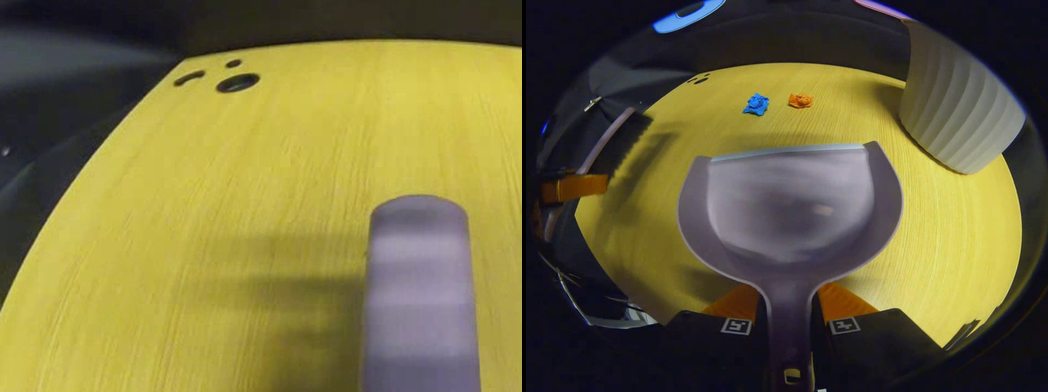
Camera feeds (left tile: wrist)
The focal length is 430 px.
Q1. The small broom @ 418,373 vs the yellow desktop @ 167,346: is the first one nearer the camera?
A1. yes

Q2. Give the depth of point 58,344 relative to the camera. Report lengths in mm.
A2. 274 millimetres

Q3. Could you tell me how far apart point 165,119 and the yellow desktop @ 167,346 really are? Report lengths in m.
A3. 0.328 metres

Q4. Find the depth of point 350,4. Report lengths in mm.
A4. 519 millimetres

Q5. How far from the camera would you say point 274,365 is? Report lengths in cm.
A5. 21.7 centimetres

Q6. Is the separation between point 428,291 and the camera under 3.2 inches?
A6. no

